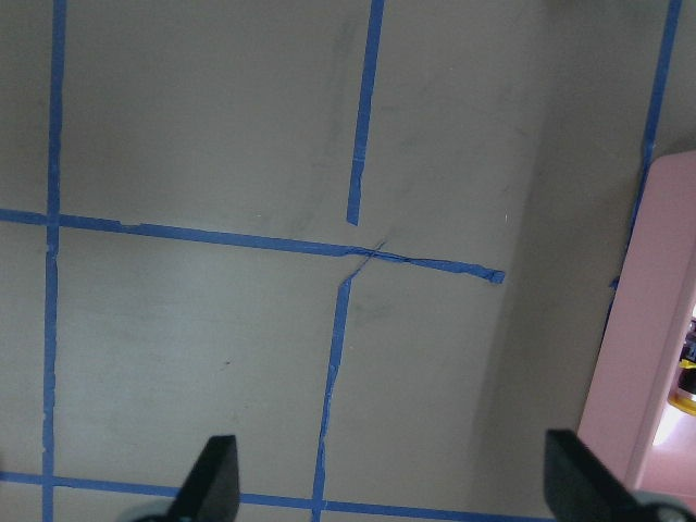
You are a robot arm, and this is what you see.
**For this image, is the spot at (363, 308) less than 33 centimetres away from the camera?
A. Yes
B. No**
B.

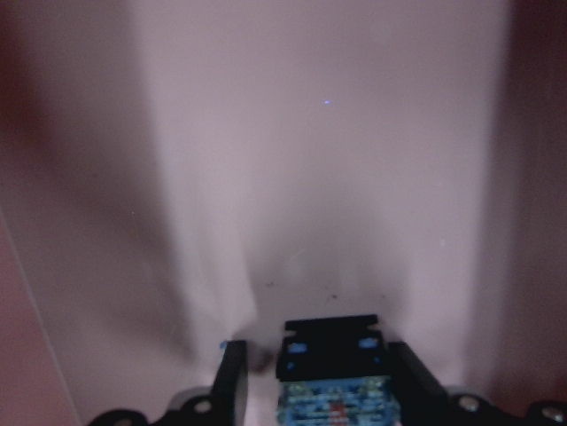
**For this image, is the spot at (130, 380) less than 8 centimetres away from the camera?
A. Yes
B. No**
B.

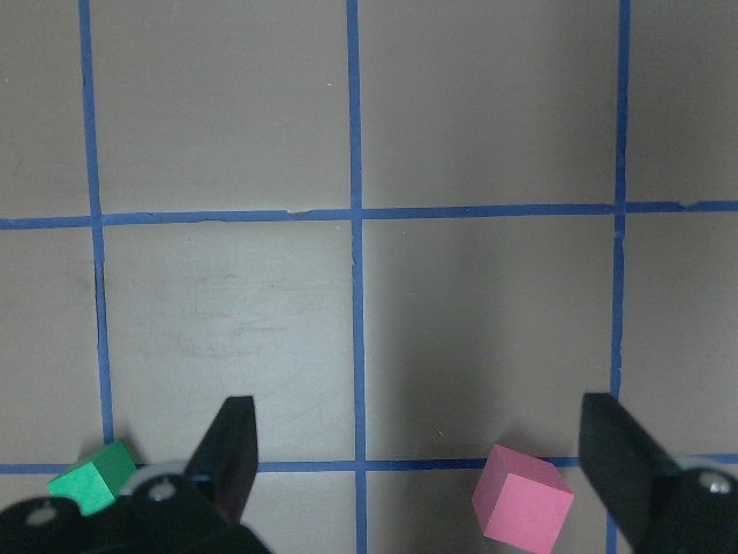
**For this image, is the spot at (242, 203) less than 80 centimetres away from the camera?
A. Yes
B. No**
A.

